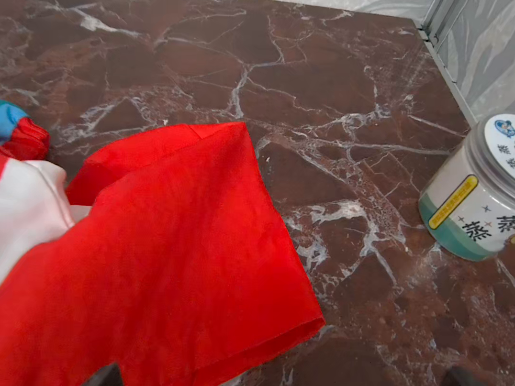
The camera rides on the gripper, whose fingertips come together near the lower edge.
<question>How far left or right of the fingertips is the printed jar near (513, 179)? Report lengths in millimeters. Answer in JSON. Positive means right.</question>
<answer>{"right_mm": 160}</answer>
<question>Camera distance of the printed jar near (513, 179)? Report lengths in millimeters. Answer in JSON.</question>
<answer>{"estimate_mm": 215}</answer>
